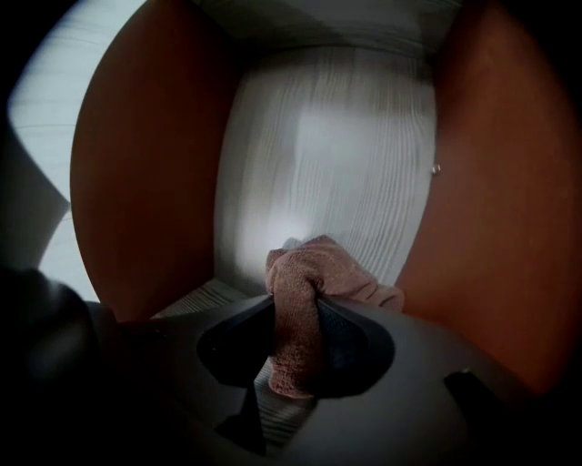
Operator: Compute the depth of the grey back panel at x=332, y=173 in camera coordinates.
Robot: approx. 10.0 cm
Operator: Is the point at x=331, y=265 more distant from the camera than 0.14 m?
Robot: no
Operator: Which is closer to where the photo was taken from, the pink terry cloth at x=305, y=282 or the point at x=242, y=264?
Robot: the pink terry cloth at x=305, y=282
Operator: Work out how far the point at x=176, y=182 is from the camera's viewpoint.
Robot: approx. 10.0 cm
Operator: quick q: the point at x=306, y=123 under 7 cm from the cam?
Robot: no
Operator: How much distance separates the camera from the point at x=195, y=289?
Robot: approx. 14.4 cm
